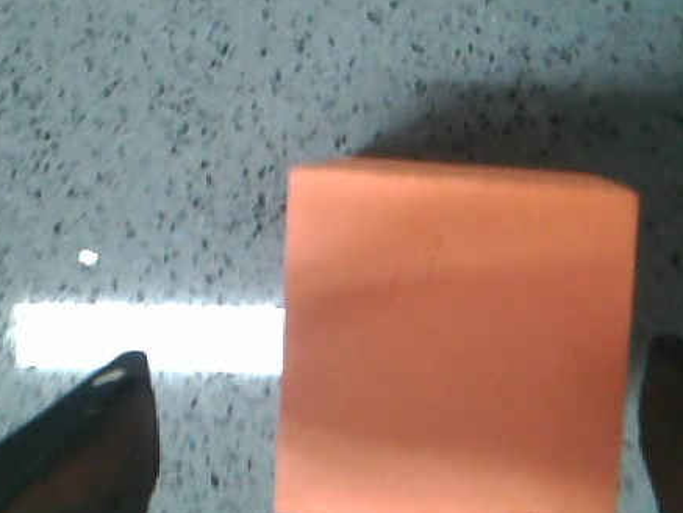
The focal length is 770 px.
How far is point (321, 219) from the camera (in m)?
0.135
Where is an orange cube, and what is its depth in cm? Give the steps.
Position in the image: (458, 294)
Edge pixels: (284, 344), (626, 367)
Span in pixels = sqrt((626 - 284)**2 + (367 - 344)**2) = 343 px
Actual span ~ 5.9 cm
Depth = focal length * actual span / span in pixels = 770 * 5.9 / 343 = 13.2 cm
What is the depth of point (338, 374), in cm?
13.5
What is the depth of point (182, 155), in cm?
20.0
